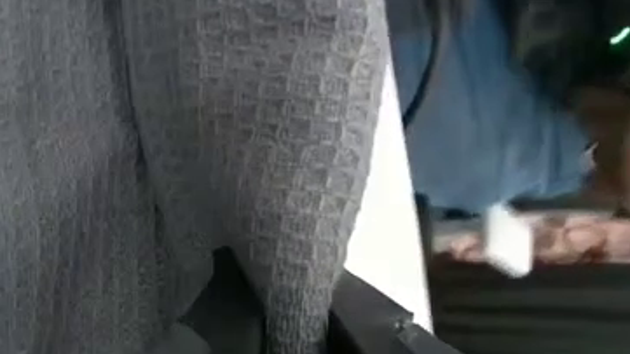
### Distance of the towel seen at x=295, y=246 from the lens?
8 centimetres.

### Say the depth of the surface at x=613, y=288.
141 centimetres.

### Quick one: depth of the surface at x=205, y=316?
8 centimetres.

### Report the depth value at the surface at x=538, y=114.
66 centimetres.

